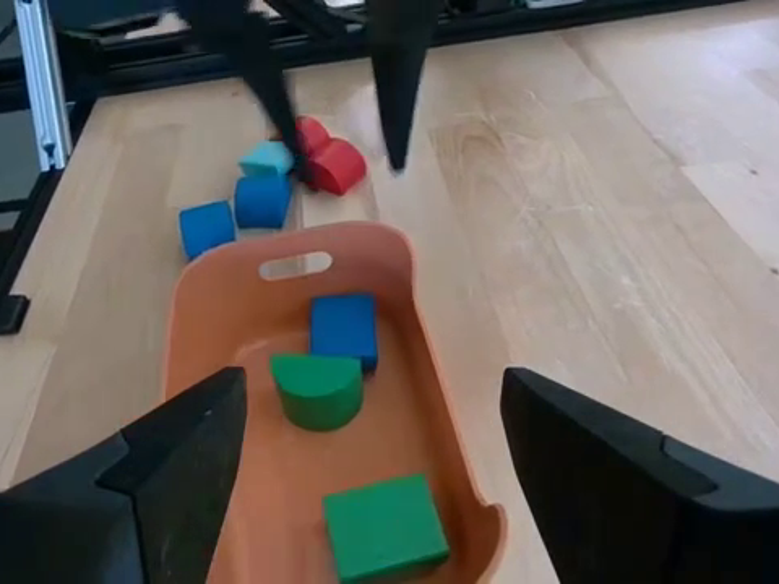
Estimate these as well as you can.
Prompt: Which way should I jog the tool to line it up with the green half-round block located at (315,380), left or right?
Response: left

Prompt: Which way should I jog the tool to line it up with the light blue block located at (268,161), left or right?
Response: left

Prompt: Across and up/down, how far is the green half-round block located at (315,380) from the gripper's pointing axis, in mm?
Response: left 16 mm and down 56 mm

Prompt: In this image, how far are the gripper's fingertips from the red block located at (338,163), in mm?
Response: roughly 249 mm

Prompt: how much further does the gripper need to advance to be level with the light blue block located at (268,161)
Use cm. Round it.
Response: roughly 26 cm

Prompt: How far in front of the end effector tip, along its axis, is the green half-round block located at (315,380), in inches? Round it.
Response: roughly 4 in

